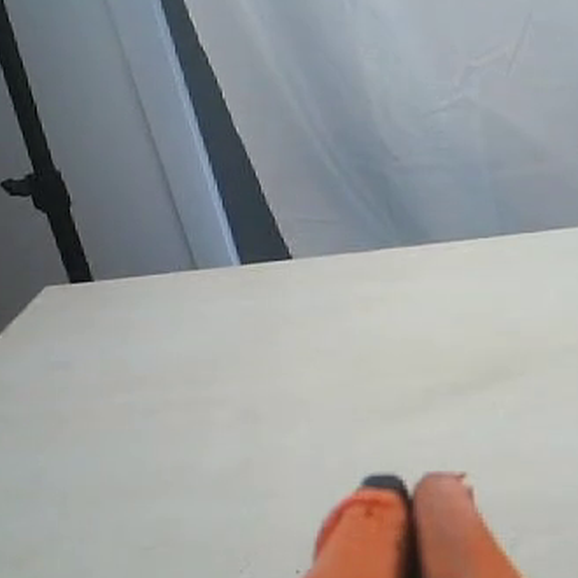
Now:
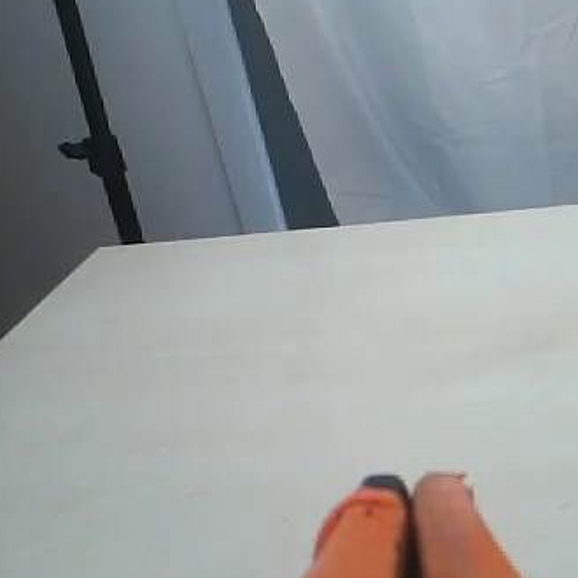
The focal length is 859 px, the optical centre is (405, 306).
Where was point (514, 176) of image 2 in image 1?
[460, 202]
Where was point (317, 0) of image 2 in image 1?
[261, 34]
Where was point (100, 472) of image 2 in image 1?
[54, 526]
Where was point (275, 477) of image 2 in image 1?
[231, 525]
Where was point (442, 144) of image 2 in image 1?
[389, 172]
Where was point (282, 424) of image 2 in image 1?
[237, 470]
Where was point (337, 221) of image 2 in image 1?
[288, 253]
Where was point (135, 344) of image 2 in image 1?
[86, 389]
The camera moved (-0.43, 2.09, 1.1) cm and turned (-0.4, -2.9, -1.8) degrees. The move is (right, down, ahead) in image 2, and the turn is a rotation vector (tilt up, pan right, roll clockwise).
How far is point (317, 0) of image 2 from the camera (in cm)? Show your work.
Same point in image 1: (261, 34)
Lens distortion: small
With the camera's turn undone = (261, 34) rotated by (0.4, 2.9, 1.8) degrees = (314, 26)
Parallax in y = 26 - 0 = 26 px
Pixels from centre = 26 - 306 = -280 px
Depth = (focal length * move down - pixels from centre * move ahead) / parallax = (859 * 2.09 - (-280) * 1.1) / 26 = (1795.31 - (-308)) / 26 = 2103.31 / 26 = 80.9 cm
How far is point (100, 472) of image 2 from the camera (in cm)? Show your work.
Same point in image 1: (54, 526)
Lens distortion: small
With the camera's turn undone = (54, 526) rotated by (0.4, 2.9, 1.8) degrees = (98, 505)
Parallax in y = 505 - 472 = 33 px
Pixels from centre = 505 - 306 = 199 px
Depth = (focal length * move down - pixels from centre * move ahead) / parallax = (859 * 2.09 - 199 * 1.1) / 33 = (1795.31 - 218.9) / 33 = 1576.41 / 33 = 47.8 cm
